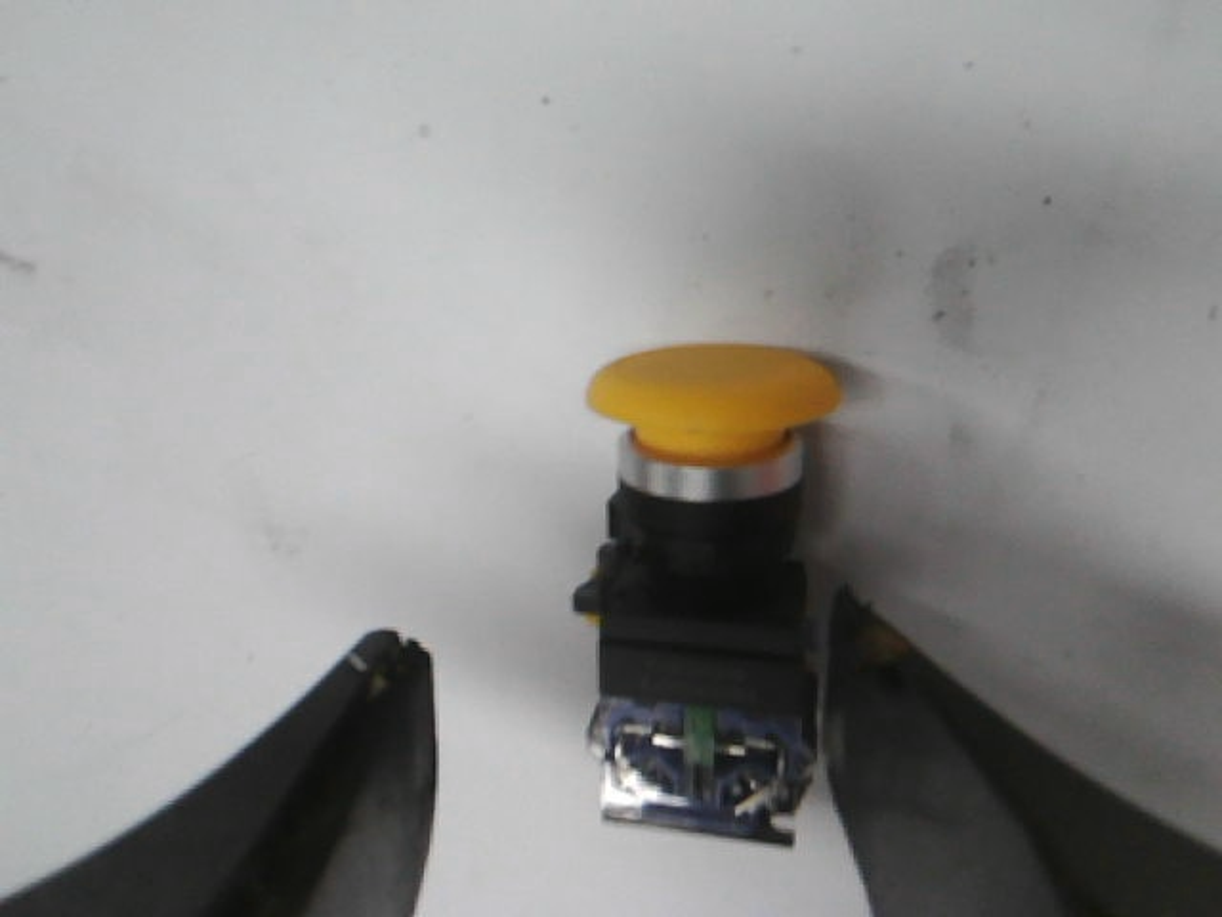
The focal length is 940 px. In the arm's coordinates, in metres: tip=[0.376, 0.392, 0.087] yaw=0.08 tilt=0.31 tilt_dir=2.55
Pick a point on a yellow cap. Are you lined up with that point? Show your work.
Yellow cap: at (701, 402)
Going straight down, the gripper lands at: (670, 619)
Gap right in the picture ~ 0.005 m
Gap up in the picture ~ 0.033 m
Picture right, in the arm's axes = (cos(yaw), sin(yaw)) = (cos(0.08), sin(0.08)) = (0.997, 0.080)
Picture up, in the arm's axes = (-sin(yaw), cos(yaw)) = (-0.080, 0.997)
Move = gap right * picture right + gap up * picture up = 0.005 * (0.997, 0.080) + 0.033 * (-0.080, 0.997) = (0.002, 0.033) m
Goal = tip + move = (0.376, 0.392) + (0.002, 0.033) = (0.378, 0.425) m
Distance to move = sqrt(0.002**2 + 0.033**2) = 0.033 m
Lined up (within 0.02 m)? 0.033 >= 0.02, so no
